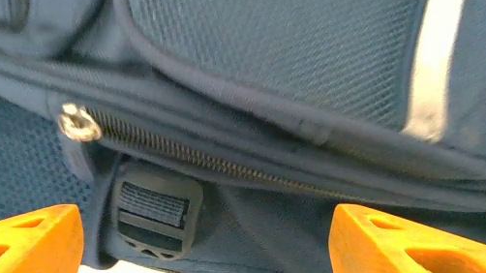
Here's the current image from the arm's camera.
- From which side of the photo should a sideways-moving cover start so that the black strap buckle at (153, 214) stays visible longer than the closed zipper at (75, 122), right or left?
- left
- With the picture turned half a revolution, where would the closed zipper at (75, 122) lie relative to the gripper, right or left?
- right
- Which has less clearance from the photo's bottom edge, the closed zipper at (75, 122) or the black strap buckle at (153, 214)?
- the black strap buckle
